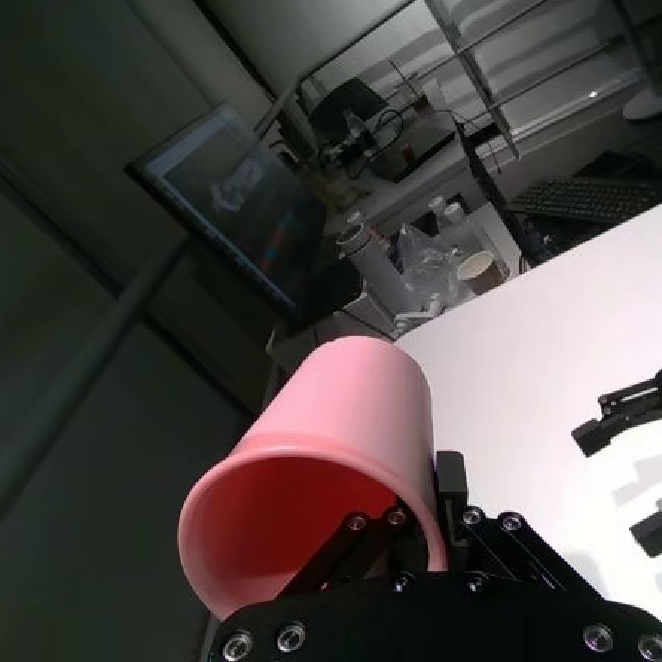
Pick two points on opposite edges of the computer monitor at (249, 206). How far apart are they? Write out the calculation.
Physical span ≈ 35.9 cm
Edges: (173, 135), (312, 265)
Span in pixels = √((312 - 173)² + (265 - 135)²) = 190 px
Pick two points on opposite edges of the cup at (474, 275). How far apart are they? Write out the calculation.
Physical span ≈ 7.1 cm
Edges: (461, 282), (497, 264)
Span in pixels = √((497 - 461)² + (282 - 264)²) = 40 px
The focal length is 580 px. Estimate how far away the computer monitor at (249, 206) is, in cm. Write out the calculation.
Depth = focal length · physical span / span in pixels = 580 · 35.9 / 190 = 109.6 cm
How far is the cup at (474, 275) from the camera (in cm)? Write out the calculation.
Depth = focal length · physical span / span in pixels = 580 · 7.1 / 40 = 103.0 cm
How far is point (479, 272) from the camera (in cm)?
102.5
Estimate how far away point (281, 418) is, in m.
0.147
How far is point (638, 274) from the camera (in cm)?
62.2
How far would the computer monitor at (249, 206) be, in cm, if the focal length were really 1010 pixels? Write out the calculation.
Depth = focal length · physical span / span in pixels = 1010 · 35.9 / 190 = 190.8 cm
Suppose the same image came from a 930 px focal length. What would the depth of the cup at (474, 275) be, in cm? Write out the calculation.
Depth = focal length · physical span / span in pixels = 930 · 7.1 / 40 = 165.1 cm
